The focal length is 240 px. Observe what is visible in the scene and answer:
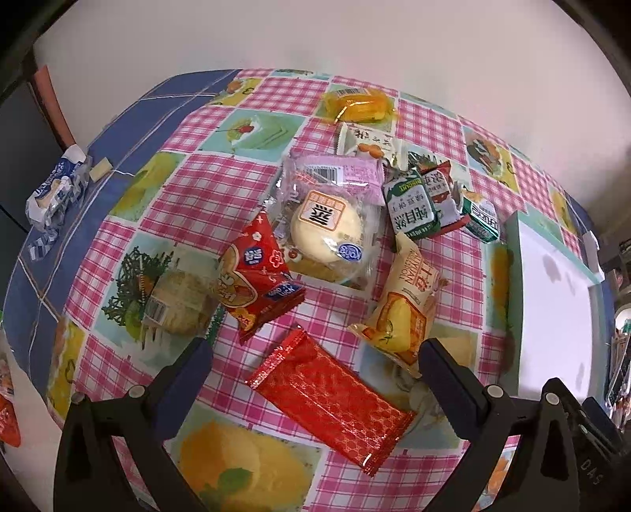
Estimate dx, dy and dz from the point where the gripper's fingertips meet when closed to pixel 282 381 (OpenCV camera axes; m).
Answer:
(-0.024, 0.048, 0.036)

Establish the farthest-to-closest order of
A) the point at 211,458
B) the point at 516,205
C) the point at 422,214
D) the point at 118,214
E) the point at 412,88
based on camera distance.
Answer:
the point at 412,88 → the point at 516,205 → the point at 118,214 → the point at 422,214 → the point at 211,458

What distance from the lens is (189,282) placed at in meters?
0.17

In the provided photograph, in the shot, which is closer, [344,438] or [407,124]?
[344,438]

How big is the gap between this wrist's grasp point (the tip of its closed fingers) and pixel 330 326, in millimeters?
62

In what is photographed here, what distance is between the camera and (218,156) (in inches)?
10.24

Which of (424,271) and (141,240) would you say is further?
(141,240)

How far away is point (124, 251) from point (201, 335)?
0.457 ft

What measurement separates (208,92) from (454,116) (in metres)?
0.48

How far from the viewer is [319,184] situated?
7.47 inches

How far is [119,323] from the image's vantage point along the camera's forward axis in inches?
6.73

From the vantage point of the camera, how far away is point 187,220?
22.0cm

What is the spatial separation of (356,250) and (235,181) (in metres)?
0.16

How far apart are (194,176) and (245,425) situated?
0.866ft

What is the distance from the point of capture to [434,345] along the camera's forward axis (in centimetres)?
9.2

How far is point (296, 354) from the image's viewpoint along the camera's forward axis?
6.91 inches

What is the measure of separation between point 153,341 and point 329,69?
1.719ft

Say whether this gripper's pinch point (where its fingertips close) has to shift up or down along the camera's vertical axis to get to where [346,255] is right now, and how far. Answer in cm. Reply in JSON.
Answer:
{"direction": "up", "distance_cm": 4.6}

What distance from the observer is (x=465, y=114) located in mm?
340

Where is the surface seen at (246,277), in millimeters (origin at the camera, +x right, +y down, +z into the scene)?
(-42, 4, 148)

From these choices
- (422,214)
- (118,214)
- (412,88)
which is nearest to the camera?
(422,214)

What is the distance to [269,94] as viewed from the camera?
1.099 ft

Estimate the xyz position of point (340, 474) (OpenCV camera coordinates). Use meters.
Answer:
(0.021, 0.158, 0.138)

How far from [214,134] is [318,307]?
27.6 cm

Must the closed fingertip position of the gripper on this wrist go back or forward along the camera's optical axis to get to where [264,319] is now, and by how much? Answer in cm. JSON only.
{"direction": "forward", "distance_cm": 2.9}

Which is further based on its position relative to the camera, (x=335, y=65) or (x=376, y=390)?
(x=335, y=65)

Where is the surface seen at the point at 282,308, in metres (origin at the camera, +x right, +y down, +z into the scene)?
(-0.020, 0.024, 0.152)
